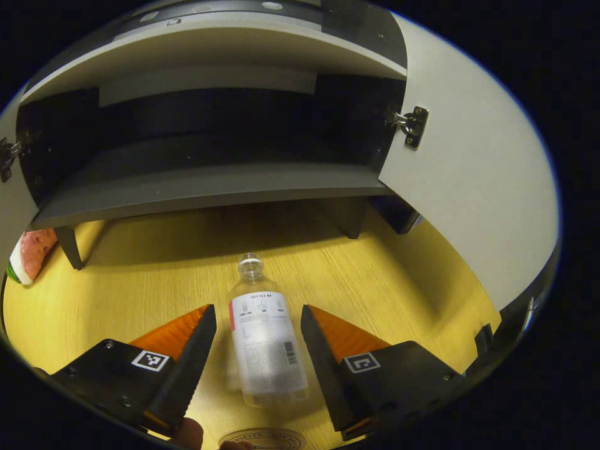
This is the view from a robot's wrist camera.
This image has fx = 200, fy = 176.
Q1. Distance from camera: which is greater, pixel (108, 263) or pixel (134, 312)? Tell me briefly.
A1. Pixel (108, 263), I'd say.

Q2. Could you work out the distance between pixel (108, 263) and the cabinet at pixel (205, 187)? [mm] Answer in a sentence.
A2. I get 213 millimetres.

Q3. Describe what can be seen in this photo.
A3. A gripper with black and orange fingers is reaching toward a clear bottle with a white label on a yellowish wooden surface. Behind it is a small dark cabinet on legs with its pale doors open, and its interior looks empty. Something resembling a slice of watermelon is partly visible at the left.

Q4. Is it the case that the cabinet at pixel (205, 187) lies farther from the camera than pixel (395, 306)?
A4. no

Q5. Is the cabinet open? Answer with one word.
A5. Yes

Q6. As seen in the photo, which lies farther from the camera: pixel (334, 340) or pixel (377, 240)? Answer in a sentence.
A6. Pixel (377, 240) is further away.

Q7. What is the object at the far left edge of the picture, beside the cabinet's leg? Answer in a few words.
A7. Something resembling a watermelon slice

